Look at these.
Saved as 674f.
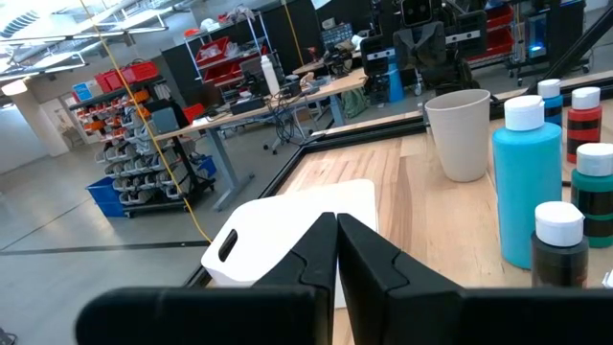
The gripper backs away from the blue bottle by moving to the left.
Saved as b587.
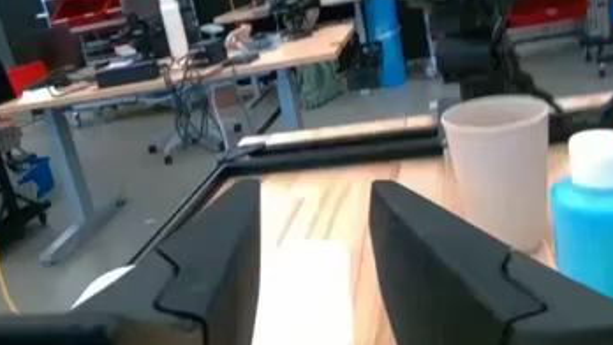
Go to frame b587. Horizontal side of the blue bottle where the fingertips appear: left
